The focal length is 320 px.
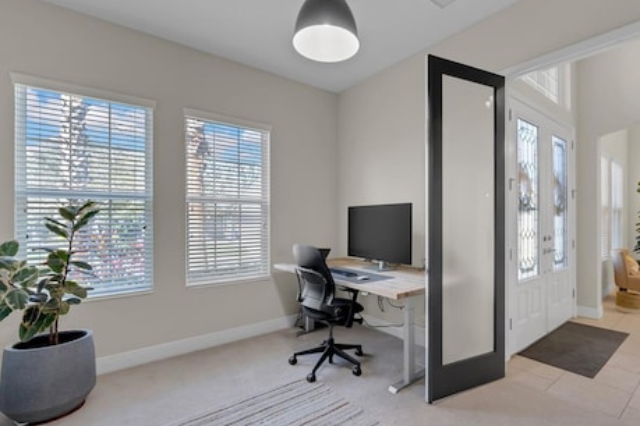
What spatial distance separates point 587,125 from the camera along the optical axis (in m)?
3.81

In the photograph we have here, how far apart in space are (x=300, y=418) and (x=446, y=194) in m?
1.82

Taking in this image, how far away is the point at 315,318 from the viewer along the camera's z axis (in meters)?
2.63

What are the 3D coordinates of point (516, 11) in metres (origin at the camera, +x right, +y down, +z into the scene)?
(1.53, -1.54, 2.40)

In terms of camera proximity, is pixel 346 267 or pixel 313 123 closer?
pixel 346 267

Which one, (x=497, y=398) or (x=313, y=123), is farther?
(x=313, y=123)

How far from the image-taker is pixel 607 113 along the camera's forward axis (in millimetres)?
3652

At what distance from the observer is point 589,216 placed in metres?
3.78

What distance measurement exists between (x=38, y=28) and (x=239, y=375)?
3066 millimetres

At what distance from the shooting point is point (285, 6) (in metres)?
2.64

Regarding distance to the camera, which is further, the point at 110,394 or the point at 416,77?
the point at 416,77

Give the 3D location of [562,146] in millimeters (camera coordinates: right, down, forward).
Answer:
(2919, -784, 3539)

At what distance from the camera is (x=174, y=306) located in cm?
313

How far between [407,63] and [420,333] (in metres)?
2.79

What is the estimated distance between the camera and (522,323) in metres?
2.81

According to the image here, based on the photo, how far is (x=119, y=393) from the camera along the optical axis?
2473 mm

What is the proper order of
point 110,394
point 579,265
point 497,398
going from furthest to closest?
point 579,265, point 110,394, point 497,398

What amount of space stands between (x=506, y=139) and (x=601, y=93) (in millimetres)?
2481

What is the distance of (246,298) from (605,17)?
375 cm

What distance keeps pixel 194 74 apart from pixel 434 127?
242 cm

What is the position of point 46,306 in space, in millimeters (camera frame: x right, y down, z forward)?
(-1734, 626, 2253)

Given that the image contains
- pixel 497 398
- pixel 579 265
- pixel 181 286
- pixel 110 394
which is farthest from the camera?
pixel 579 265

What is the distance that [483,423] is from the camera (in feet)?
5.87
